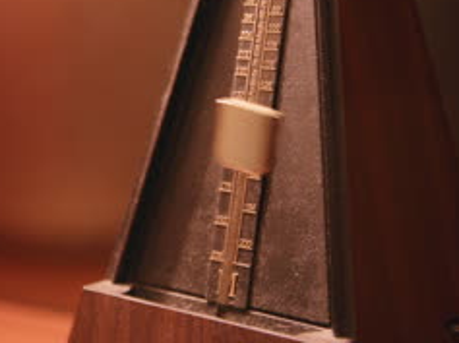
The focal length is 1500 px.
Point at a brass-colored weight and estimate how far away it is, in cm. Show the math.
Pixel: (244, 136)
Edges: (239, 99), (252, 173)
Size in the image = √((252 - 239)² + (173 - 99)²) = 75 px
True size ≈ 2.5 cm
Distance = focal length × true size / size in the image = 1500 × 2.5 / 75 = 50.0 cm
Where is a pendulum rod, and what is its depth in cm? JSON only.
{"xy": [254, 88], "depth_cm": 52.3}
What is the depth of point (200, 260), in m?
0.533
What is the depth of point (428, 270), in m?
0.531
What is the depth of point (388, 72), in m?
0.524
